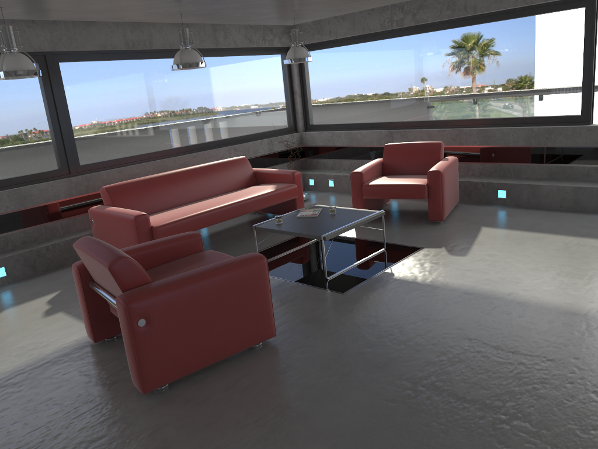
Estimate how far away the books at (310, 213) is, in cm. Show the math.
Endpoints: (296, 216), (322, 209)
Actual size ~ 29.3 cm
Size in the image = sqrt((322 - 296)**2 + (216 - 209)**2) = 27 px
Focal length ~ 520 px
Depth = focal length * actual size / size in the image = 520 * 29.3 / 27 = 564.3 cm
